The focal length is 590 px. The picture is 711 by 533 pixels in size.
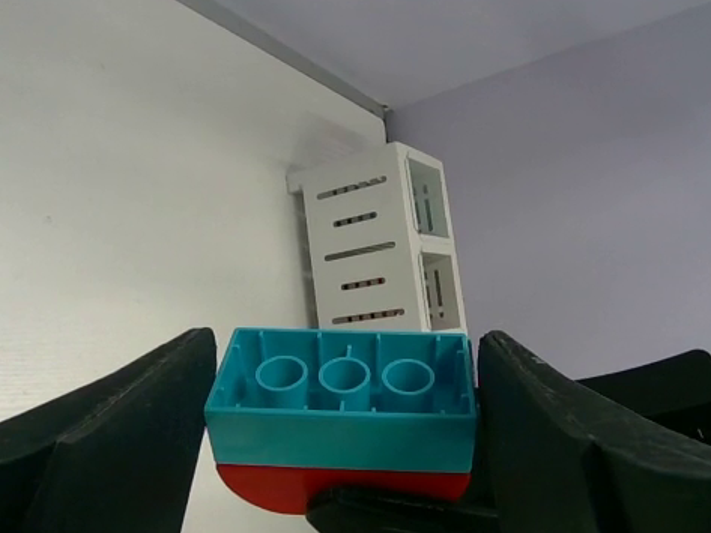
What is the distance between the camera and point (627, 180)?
69.3 cm

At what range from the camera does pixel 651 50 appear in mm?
689

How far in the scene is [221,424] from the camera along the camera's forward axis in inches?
5.28

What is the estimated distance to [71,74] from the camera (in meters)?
0.411

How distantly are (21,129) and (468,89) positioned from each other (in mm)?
592

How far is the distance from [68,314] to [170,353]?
295mm

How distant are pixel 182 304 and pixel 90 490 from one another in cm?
38.7

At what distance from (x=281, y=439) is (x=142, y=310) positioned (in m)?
0.323

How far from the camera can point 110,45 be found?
443 millimetres

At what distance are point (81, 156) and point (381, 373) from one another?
33.9 cm

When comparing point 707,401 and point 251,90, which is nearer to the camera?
point 707,401

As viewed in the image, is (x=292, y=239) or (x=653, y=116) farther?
(x=653, y=116)

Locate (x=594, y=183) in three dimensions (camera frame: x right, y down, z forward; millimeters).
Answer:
(292, -101, 713)

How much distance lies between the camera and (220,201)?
1.687 feet

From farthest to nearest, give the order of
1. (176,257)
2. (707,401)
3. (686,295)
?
(686,295) → (176,257) → (707,401)

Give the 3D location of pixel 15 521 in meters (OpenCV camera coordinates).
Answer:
(-0.038, 0.029, 0.066)

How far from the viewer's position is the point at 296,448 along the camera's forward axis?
0.445 ft

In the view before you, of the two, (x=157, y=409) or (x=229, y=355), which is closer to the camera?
(x=157, y=409)

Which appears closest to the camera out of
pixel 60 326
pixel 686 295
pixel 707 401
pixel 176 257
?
pixel 707 401

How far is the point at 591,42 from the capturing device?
727mm

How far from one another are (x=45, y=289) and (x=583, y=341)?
1.917ft

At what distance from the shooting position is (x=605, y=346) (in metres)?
0.693

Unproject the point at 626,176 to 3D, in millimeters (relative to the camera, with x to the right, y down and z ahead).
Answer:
(323, -108, 694)
